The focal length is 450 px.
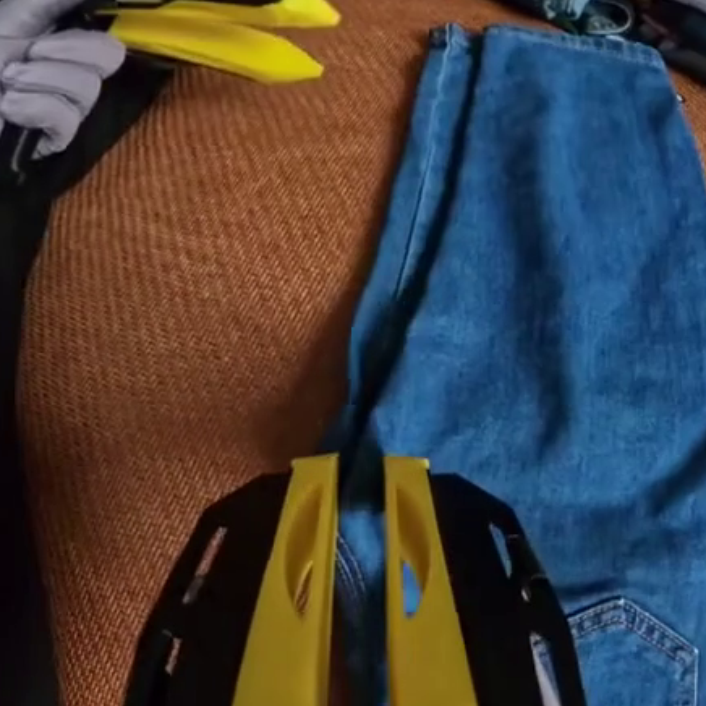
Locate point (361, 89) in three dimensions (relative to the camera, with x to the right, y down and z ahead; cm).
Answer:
(0.4, -22.7, 36.7)

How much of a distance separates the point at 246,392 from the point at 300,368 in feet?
0.124

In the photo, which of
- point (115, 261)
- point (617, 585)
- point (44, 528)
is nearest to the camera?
point (617, 585)

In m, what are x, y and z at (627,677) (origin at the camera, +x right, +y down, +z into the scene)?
(0.158, 0.175, 0.181)

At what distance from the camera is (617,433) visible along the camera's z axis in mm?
232

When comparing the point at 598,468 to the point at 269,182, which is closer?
the point at 598,468

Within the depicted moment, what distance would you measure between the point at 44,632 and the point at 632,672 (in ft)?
1.286

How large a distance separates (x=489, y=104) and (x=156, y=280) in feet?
0.938

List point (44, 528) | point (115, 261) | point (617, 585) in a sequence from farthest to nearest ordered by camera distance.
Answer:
1. point (115, 261)
2. point (44, 528)
3. point (617, 585)

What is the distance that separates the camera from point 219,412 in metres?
0.285

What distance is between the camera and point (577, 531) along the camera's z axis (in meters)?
0.217

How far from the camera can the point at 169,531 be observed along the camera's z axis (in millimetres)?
261

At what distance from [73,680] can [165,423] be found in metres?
0.201

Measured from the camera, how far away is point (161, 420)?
0.288 m

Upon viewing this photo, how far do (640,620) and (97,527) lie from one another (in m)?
0.351

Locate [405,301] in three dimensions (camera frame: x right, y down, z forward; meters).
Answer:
(0.032, -0.032, 0.284)

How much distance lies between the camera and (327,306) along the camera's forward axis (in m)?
0.299

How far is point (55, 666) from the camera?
0.771 feet

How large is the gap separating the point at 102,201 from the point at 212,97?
0.135 metres

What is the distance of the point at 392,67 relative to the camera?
373mm

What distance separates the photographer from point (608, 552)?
211mm

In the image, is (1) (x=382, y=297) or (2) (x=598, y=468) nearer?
(2) (x=598, y=468)

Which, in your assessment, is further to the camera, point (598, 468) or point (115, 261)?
point (115, 261)
